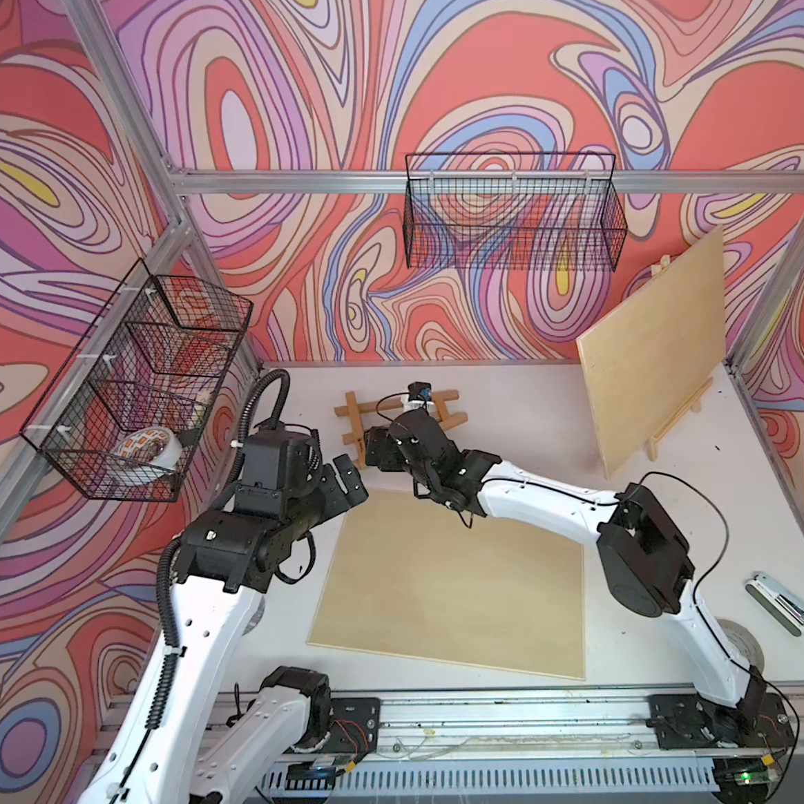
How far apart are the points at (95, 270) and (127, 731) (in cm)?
65.3
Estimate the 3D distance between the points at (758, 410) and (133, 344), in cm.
126.6
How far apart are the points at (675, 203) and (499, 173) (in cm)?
34.7
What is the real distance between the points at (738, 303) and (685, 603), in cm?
81.8
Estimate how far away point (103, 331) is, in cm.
74.6
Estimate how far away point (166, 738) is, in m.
0.383
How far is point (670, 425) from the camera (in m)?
1.005
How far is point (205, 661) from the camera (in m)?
0.412
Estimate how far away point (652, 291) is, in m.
0.859
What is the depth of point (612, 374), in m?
0.848
